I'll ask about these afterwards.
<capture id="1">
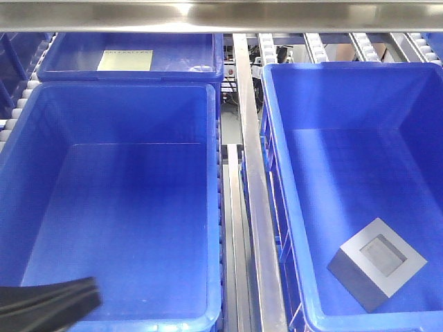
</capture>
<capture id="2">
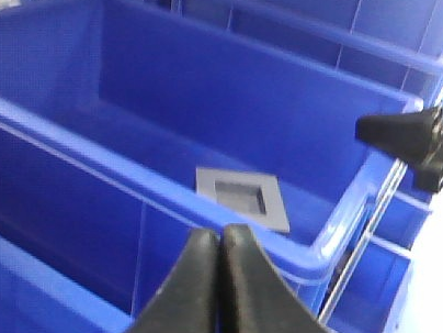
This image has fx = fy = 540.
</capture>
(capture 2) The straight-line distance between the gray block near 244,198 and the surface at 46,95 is 0.317 m.
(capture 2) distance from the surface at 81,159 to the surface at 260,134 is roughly 0.341 m
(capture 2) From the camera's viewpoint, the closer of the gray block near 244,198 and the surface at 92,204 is the surface at 92,204.
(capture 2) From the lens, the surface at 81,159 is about 0.432 m away.
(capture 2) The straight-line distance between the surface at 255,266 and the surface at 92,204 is 0.378 m.
